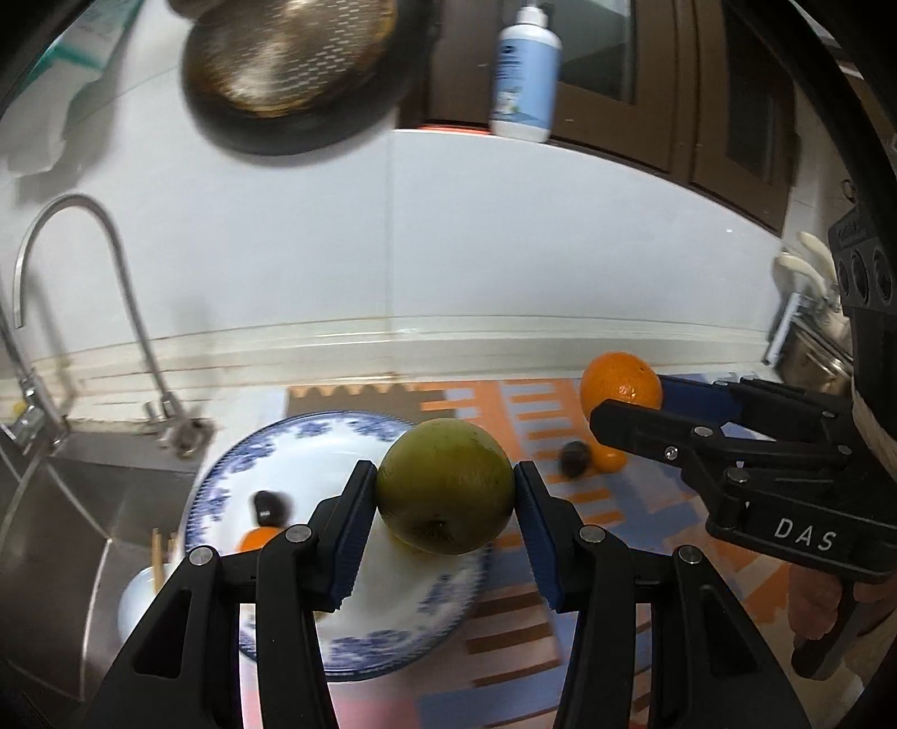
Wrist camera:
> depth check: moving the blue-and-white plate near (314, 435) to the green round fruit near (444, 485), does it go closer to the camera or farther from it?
Closer.
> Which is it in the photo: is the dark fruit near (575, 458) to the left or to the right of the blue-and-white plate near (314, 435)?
Right.
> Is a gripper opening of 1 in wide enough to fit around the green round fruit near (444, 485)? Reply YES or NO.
NO.
